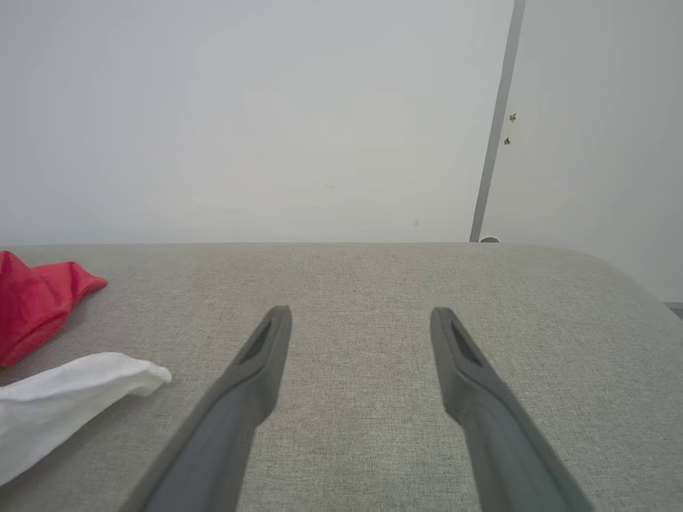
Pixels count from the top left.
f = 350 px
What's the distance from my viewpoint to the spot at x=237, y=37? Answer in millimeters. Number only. 485
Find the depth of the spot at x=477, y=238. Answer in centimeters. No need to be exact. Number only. 66
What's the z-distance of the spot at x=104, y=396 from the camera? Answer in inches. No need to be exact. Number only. 8
